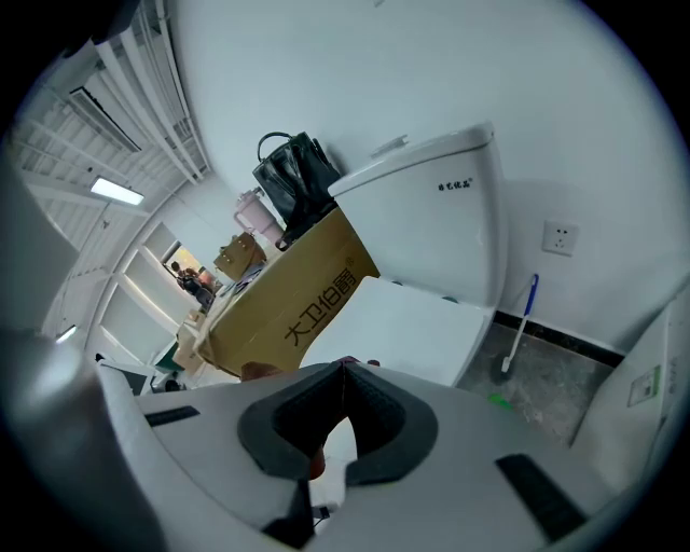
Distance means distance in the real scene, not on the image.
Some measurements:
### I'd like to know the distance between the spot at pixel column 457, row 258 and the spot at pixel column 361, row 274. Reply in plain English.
As the crow flies, the spot at pixel column 457, row 258 to the spot at pixel column 361, row 274 is 40.3 cm.

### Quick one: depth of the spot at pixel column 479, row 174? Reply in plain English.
The spot at pixel column 479, row 174 is at a depth of 14.1 cm.

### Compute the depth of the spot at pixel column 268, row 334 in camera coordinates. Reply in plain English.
The distance between the camera and the spot at pixel column 268, row 334 comes out to 49.2 cm.

